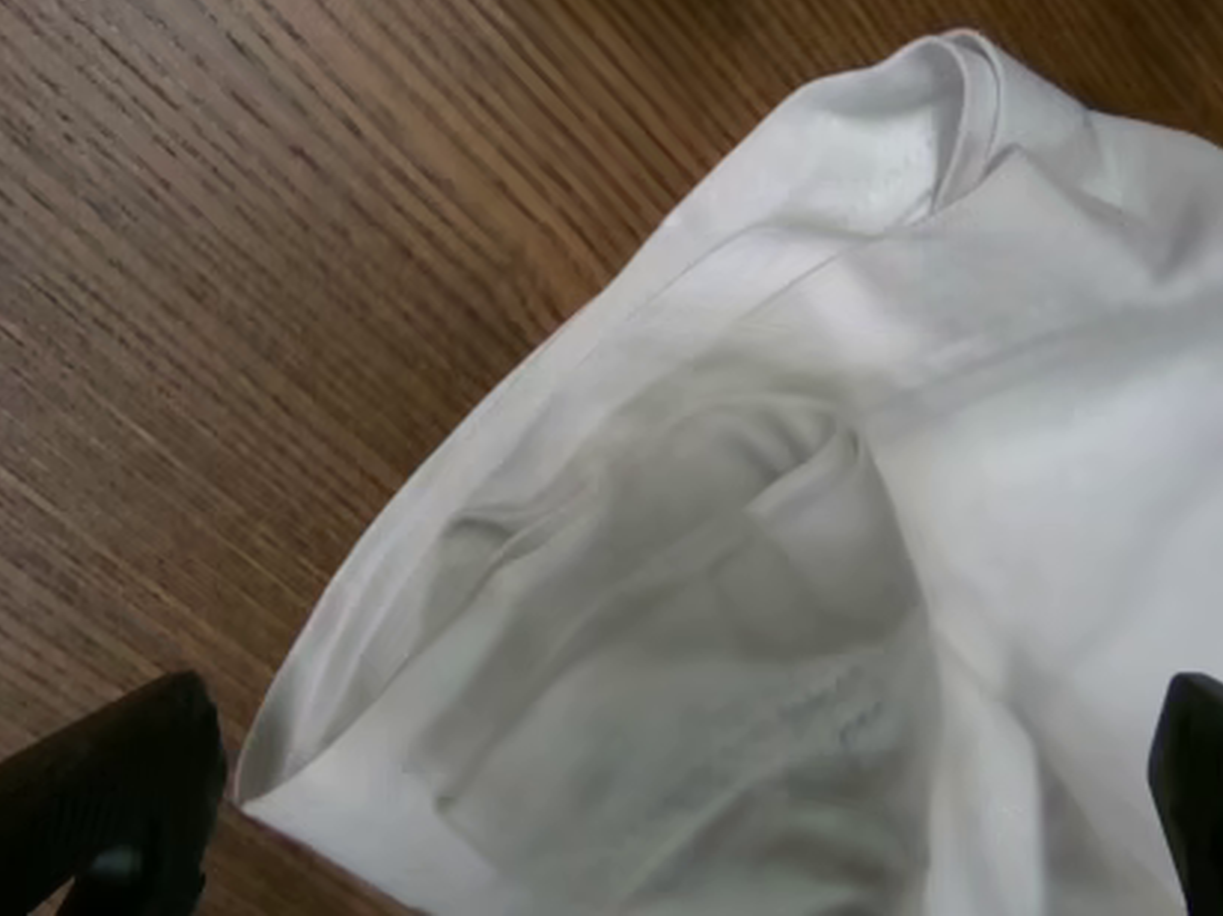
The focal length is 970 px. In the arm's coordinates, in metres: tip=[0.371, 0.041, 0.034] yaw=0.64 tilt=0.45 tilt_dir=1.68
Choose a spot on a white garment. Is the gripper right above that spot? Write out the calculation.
White garment: at (980, 322)
Going straight down, the gripper lands at: (611, 596)
Offset right in the image: about 0.053 m
Offset up in the image: about 0.040 m
Image right, in the arm's axes = (cos(yaw), sin(yaw)) = (cos(0.64), sin(0.64)) = (0.802, 0.597)
Image up, in the arm's axes = (-sin(yaw), cos(yaw)) = (-0.597, 0.802)
Move = offset right * image right + offset up * image up = 0.053 * (0.802, 0.597) + 0.040 * (-0.597, 0.802) = (0.019, 0.064) m
Target = tip + move = (0.371, 0.041) + (0.019, 0.064) = (0.390, 0.105) m
Length of the move = sqrt(0.019^2 + 0.064^2) = 0.067 m
Lined up (within 0.02 m)? 0.067 >= 0.02, so no
